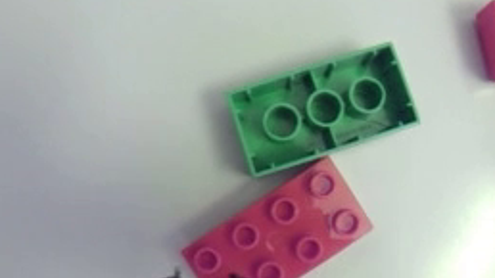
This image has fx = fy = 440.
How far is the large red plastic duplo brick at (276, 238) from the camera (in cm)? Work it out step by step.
True size ≈ 3.1 cm
Edge pixels: (253, 203), (301, 275)
Apparent size = √((301 − 253)² + (275 − 203)²) = 87 px
Depth = focal length × true size / apparent size = 440 × 3.1 / 87 = 15.7 cm
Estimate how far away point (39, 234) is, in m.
0.184
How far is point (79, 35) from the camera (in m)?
0.183
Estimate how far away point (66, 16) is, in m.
0.184
